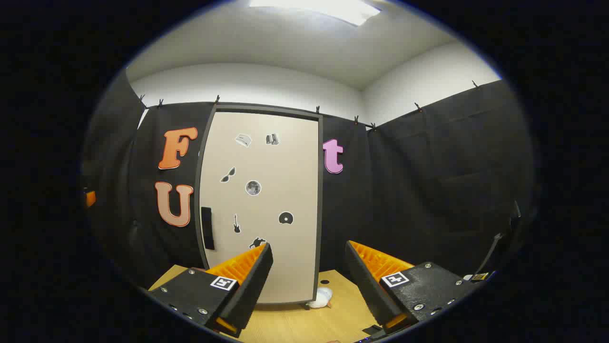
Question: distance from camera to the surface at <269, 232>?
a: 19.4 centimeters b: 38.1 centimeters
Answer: b

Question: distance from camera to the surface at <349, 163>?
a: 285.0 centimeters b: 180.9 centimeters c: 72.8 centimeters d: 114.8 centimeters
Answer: d

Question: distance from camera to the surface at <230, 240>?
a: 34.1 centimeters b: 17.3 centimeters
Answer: a

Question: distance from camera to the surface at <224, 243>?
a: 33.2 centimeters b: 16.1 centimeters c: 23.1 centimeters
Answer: a

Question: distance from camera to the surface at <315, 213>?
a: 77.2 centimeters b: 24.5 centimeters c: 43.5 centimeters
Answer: c

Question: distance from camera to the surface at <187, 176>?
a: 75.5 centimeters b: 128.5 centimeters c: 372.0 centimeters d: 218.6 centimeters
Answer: a

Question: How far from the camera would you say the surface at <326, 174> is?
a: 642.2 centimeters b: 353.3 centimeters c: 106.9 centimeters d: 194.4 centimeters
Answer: c

